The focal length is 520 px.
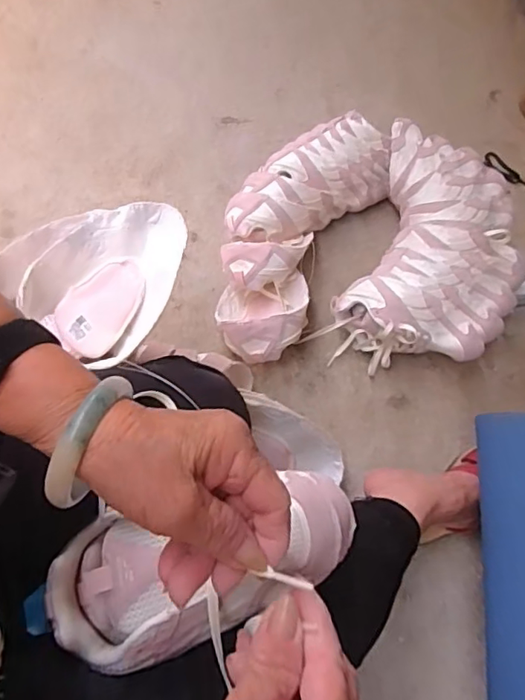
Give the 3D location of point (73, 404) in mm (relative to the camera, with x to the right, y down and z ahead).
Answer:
(-93, 24, 258)

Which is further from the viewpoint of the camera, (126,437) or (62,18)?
(62,18)

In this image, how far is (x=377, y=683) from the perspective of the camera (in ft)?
2.621

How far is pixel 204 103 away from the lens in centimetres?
111.7

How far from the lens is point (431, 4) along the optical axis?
1.357 meters

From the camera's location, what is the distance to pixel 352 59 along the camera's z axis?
3.928 ft

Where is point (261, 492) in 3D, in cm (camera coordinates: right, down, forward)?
(-0.2, 6.4, 27.4)

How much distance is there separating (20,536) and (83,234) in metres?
0.298

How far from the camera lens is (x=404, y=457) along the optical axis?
0.888m

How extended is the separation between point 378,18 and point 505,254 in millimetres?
847

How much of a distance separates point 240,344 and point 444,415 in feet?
1.154

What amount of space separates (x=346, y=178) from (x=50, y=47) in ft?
2.779

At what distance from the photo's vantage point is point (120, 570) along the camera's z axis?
42.1 centimetres

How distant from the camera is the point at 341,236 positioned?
1.024 meters

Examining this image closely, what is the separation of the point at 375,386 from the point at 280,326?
208 mm

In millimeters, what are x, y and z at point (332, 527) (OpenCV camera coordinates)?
(53, 133, 464)

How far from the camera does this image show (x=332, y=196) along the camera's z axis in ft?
3.084

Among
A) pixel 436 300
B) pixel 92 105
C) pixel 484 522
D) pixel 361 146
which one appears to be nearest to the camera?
pixel 484 522

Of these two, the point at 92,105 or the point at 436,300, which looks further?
the point at 92,105

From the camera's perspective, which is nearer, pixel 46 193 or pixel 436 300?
pixel 436 300

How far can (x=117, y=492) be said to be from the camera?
0.252 metres

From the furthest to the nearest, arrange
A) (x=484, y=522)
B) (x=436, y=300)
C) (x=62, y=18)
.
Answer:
(x=62, y=18) > (x=436, y=300) > (x=484, y=522)

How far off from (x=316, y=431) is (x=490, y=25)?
1289 mm
